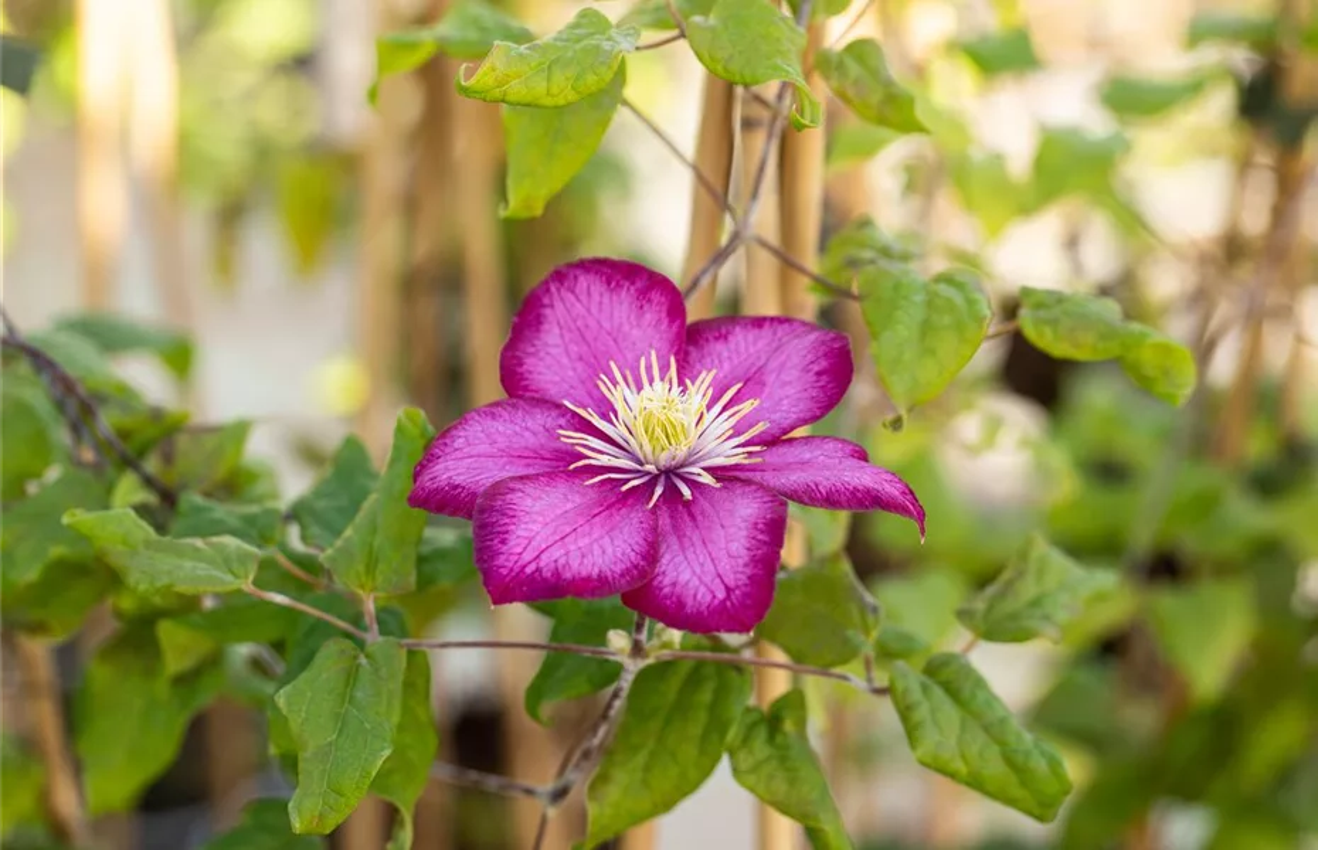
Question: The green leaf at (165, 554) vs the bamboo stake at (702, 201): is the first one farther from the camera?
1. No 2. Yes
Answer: 1

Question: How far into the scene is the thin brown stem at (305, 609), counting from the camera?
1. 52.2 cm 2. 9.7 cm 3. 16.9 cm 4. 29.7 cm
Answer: 1

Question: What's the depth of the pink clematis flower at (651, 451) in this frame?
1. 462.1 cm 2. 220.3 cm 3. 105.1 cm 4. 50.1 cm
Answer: 4

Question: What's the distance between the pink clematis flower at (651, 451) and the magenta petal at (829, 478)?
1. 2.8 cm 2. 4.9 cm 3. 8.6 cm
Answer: 2

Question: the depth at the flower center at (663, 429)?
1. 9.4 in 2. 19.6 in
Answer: 2

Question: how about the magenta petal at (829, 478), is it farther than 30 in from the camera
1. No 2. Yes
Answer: 1

